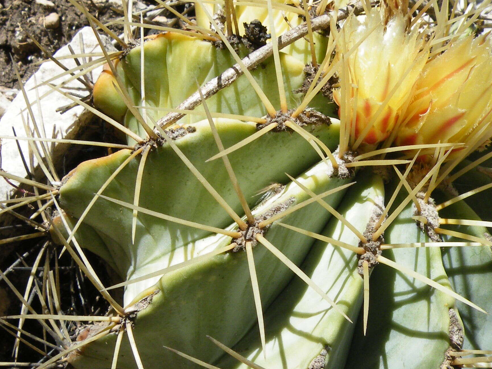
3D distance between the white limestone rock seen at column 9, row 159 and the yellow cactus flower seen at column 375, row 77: 126 mm.
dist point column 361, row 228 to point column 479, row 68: 51 mm.
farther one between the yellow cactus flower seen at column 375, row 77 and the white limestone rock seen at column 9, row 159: The white limestone rock.
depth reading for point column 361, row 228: 196 mm.
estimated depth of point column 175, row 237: 201 mm.
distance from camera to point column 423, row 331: 195 mm.
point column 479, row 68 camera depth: 201 mm.
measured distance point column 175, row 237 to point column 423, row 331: 66 mm.
